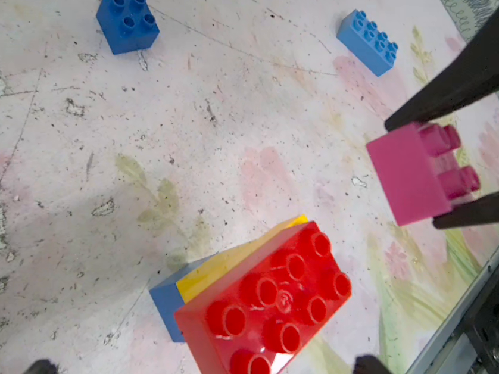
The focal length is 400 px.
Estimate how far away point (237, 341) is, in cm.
13.0
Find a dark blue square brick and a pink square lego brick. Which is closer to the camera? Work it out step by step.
Dark blue square brick: pixel (128, 24), depth ≈ 27.2 cm
Pink square lego brick: pixel (422, 177), depth ≈ 14.2 cm
Depths: 14.2 < 27.2
Answer: pink square lego brick
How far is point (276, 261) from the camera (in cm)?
14.5
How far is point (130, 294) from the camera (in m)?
0.232
